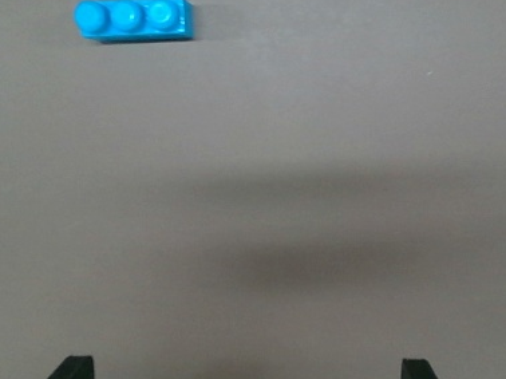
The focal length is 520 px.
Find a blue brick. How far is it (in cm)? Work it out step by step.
Position in the image: (122, 19)
Endpoints: (75, 21), (192, 17)
Span in pixels = √((192 - 75)² + (21 - 17)²) = 117 px
Physical span ≈ 9.9 cm
Distance = focal length × physical span / span in pixels = 520 × 9.9 / 117 = 44.0 cm
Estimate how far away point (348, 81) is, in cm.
49.3
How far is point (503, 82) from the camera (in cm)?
48.9
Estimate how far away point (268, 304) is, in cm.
53.1
